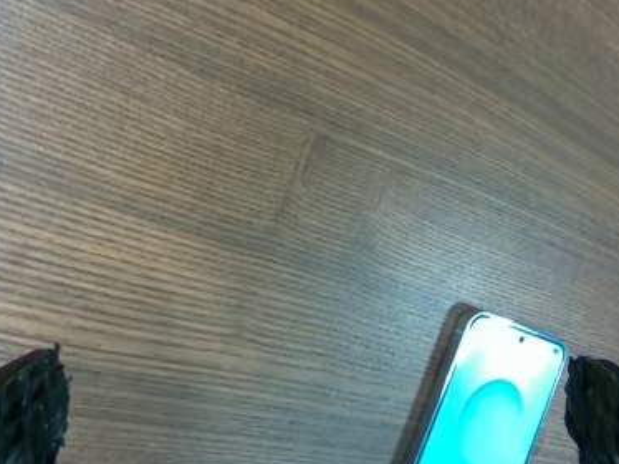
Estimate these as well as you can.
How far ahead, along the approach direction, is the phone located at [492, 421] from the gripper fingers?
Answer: That'd be 10.8 centimeters.
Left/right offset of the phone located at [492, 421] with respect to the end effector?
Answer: Looks like 7.8 centimeters to the right.
